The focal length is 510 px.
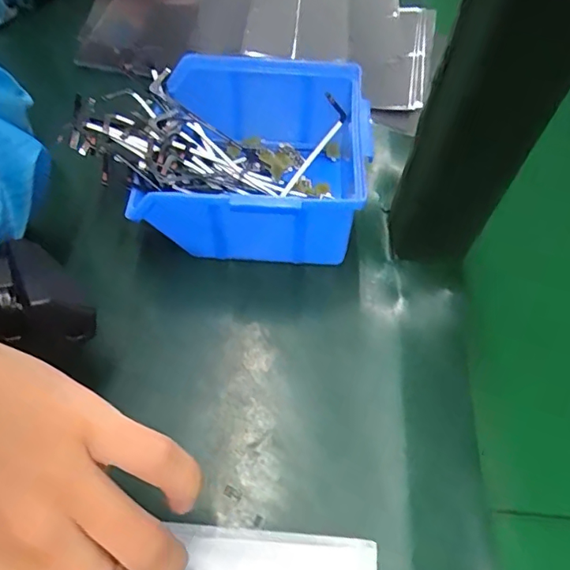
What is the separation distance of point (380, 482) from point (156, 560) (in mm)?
120

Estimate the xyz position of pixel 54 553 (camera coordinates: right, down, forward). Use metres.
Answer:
(-0.076, 0.089, 0.170)

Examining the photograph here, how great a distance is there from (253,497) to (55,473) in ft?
0.359

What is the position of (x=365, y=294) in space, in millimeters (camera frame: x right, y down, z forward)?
(50, 6, 320)

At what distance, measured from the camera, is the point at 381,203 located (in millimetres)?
360

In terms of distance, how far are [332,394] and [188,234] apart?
0.414ft

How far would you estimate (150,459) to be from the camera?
18.7 cm

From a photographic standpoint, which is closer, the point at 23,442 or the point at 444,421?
the point at 23,442

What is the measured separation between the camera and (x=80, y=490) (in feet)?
0.588

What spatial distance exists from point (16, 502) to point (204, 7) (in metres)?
0.508

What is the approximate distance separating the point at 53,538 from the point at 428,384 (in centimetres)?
19.7

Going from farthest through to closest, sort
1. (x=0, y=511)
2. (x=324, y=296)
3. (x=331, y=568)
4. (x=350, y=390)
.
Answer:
(x=324, y=296)
(x=350, y=390)
(x=331, y=568)
(x=0, y=511)

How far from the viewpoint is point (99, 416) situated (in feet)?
0.637

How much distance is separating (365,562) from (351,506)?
0.091 feet

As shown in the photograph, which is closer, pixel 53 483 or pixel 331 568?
pixel 53 483

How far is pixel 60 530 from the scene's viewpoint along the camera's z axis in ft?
0.567

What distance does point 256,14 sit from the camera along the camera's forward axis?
1.718 ft

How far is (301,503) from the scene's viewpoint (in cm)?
25.5

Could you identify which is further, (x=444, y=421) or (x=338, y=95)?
(x=338, y=95)

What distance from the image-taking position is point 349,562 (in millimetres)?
231

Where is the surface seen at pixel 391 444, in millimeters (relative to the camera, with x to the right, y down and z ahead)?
(56, 84, 271)

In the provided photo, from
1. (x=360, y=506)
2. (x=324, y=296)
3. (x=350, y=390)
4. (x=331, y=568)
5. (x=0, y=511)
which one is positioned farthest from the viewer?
(x=324, y=296)

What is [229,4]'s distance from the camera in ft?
1.724
